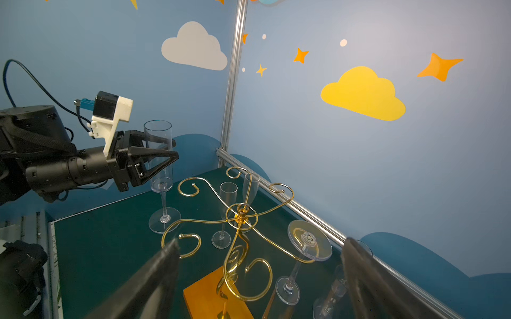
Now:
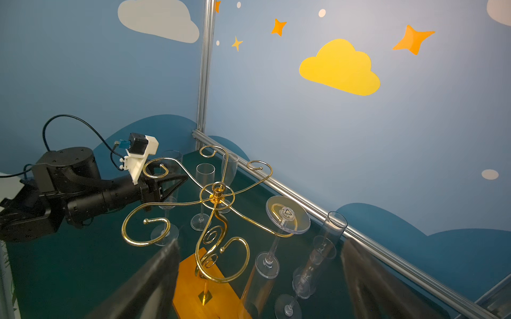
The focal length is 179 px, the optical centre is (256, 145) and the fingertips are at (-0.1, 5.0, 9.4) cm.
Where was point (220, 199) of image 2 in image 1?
[244, 220]
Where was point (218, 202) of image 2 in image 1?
[243, 222]
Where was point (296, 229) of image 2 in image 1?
[317, 255]
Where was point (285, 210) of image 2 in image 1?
[307, 235]
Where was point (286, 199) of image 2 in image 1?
[308, 224]
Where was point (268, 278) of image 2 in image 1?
[288, 305]
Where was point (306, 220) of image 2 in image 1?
[328, 247]
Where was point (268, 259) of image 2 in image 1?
[288, 284]
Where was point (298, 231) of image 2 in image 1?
[319, 258]
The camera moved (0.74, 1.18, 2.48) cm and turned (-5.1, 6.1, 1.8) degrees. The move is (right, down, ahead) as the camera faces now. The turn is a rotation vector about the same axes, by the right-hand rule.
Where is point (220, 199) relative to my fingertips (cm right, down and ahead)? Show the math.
In image 1: (244, 220)
Lens distortion: small
With the camera's turn undone = (244, 220) rotated by (5.1, -6.1, -1.8) degrees = (227, 203)
Disparity in x = 227 - 220 = 7 px, too small to triangulate
Depth ≈ 28.9 cm
Right of the camera ≈ -5.8 cm
Down from the camera ≈ 8.2 cm
From the fingertips = (right, down, depth) - fingertips = (-5.8, 8.2, 28.9) - (-0.1, 5.0, 9.4) = (-5.7, 3.2, 19.5) cm
Between the fingers? no
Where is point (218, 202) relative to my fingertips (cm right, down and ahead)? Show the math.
In image 1: (243, 222)
Lens distortion: small
With the camera's turn undone = (243, 222) rotated by (5.1, -6.1, -1.8) degrees = (227, 205)
Disparity in x = 227 - 218 = 9 px, too small to triangulate
Depth ≈ 28.6 cm
Right of the camera ≈ -6.1 cm
Down from the camera ≈ 8.5 cm
From the fingertips = (right, down, depth) - fingertips = (-6.1, 8.5, 28.6) - (-0.1, 5.0, 9.4) = (-6.0, 3.5, 19.2) cm
Between the fingers? no
